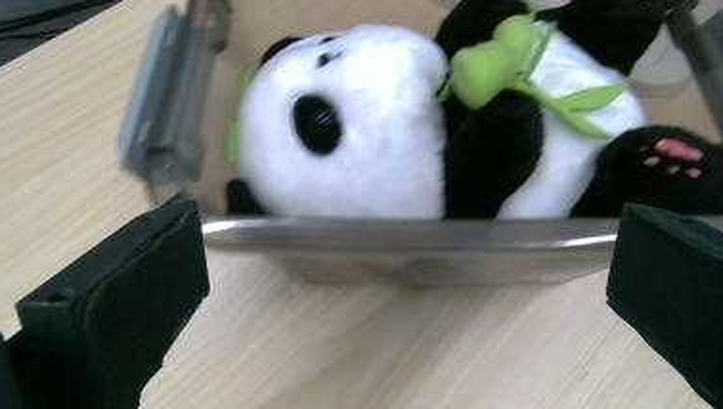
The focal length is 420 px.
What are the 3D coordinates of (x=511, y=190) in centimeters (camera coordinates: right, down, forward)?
(6.2, -0.6, 17.0)

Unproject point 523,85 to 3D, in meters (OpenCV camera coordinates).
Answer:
(0.065, -0.048, 0.165)

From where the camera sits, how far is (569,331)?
0.791 feet

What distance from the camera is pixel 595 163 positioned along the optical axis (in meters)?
0.166

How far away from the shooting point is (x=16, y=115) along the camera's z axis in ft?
1.044

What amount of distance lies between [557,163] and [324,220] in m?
0.102

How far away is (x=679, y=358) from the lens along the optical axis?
71 mm

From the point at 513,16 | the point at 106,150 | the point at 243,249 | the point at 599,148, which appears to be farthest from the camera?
the point at 106,150

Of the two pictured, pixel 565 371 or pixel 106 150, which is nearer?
pixel 565 371

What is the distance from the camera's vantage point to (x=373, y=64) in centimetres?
16.9

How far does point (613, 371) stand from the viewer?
23.2 centimetres

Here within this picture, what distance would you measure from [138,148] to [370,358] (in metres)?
0.162

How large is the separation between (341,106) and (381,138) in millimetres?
23

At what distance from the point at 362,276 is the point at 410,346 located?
49 mm

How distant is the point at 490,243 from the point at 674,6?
171 mm

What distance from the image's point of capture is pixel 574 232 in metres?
0.130

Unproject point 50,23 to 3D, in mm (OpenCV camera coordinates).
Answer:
(-932, -543, 1243)

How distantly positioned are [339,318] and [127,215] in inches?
6.27

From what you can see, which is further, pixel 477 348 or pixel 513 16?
pixel 477 348

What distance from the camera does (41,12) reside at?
4.146 feet

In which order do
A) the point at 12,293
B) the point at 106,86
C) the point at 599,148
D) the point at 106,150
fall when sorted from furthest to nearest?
the point at 106,86
the point at 106,150
the point at 12,293
the point at 599,148

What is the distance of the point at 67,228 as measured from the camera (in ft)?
0.910
